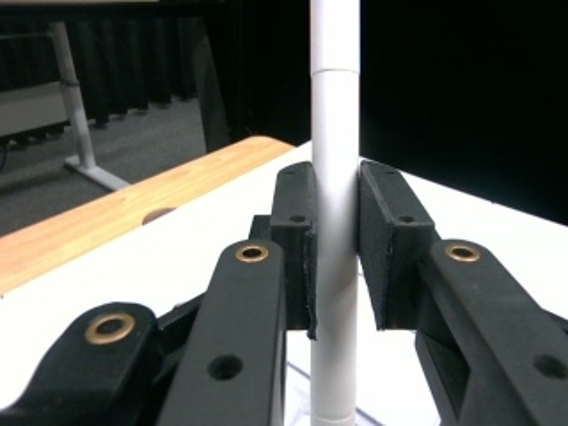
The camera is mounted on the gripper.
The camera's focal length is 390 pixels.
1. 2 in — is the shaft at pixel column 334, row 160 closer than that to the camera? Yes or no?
no
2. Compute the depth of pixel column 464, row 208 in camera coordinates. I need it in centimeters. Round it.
42 cm
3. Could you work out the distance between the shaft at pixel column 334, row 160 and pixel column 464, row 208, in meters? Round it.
0.36 m
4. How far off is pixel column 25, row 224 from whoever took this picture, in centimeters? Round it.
138 cm
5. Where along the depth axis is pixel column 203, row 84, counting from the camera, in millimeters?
1414 mm
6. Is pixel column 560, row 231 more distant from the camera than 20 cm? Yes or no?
yes
